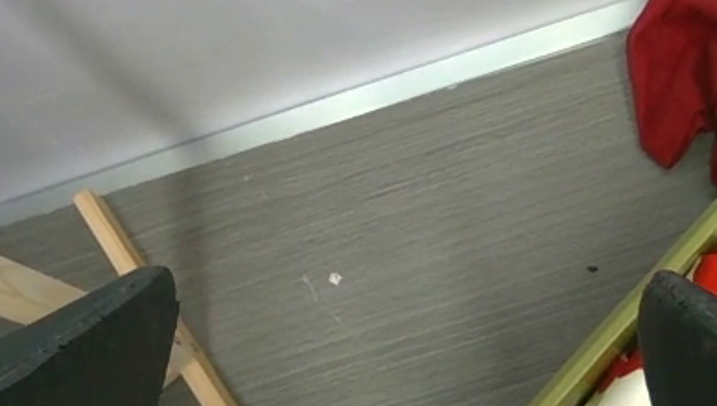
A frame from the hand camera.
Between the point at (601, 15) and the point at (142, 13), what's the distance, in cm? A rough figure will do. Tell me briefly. A string stretched from the point at (601, 15) to the point at (142, 13) would measure 30 cm.
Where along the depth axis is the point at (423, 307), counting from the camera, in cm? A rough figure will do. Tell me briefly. Seen from the camera, the point at (423, 307) lies at a depth of 49 cm.
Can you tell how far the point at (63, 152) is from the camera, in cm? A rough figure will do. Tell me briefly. In this image, the depth of the point at (63, 152) is roughly 56 cm.
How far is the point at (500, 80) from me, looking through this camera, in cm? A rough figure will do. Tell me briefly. From where the picture was taken, the point at (500, 80) is about 53 cm away.
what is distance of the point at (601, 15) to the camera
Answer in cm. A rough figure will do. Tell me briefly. The depth of the point at (601, 15) is 53 cm.
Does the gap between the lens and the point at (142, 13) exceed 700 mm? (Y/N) N
